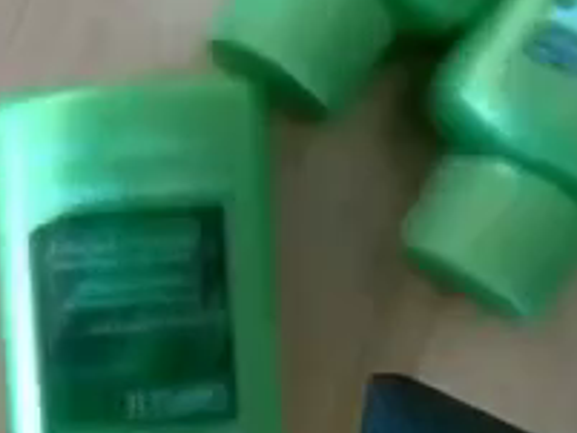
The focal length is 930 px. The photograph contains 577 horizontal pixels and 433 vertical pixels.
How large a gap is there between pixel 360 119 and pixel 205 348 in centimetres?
4.8

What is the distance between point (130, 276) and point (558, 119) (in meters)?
0.062

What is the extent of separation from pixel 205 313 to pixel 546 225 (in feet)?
0.166

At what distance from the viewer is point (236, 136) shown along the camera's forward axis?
132 mm

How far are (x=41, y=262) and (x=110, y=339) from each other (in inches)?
0.56

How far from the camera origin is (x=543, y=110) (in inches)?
5.48

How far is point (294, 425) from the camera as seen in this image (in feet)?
0.493

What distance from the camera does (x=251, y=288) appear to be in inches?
5.18

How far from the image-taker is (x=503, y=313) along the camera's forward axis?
15.1cm

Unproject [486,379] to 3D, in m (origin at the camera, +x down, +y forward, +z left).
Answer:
(0.026, 0.158, -0.030)

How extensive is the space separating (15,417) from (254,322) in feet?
0.119

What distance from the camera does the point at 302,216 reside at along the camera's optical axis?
15.2 centimetres

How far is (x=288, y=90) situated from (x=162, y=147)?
2.4 centimetres

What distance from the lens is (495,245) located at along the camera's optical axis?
0.142 metres

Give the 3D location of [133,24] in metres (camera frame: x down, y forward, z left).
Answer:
(-0.030, 0.147, 0.025)

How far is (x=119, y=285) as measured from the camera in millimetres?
125

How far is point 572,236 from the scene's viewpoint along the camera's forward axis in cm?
14.7

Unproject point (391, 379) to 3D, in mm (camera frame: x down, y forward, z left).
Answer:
(18, 108, -11)
